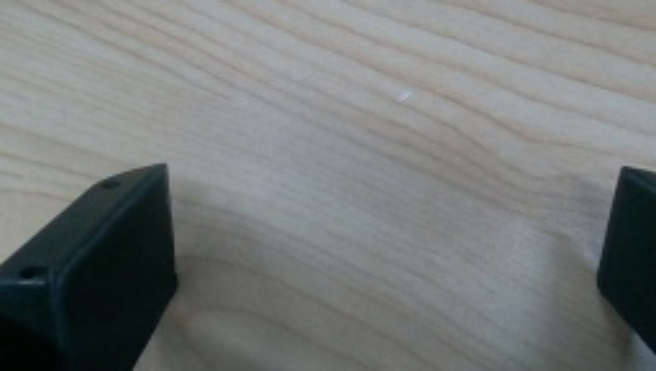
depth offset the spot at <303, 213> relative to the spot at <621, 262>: 28 mm
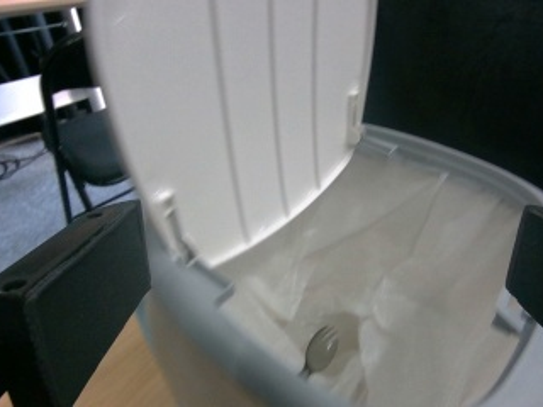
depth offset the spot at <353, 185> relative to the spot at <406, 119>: -1046 mm
